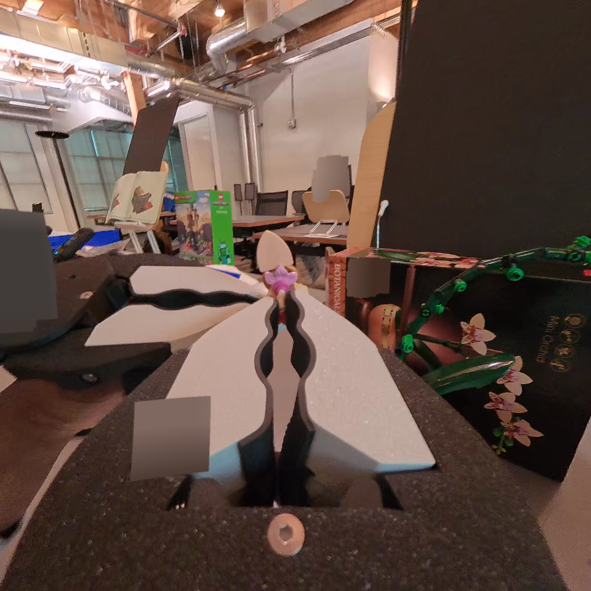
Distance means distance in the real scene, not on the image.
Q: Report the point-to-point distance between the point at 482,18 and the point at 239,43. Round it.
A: Around 462 centimeters, point to point.
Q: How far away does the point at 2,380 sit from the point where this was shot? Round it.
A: 47 centimeters, roughly.
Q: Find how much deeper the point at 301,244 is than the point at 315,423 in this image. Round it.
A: Estimated 236 centimeters.
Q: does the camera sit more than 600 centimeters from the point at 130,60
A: no
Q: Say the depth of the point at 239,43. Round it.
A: Estimated at 402 centimeters.
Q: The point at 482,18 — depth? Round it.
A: Around 40 centimeters.
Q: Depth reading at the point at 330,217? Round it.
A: About 225 centimeters from the camera.
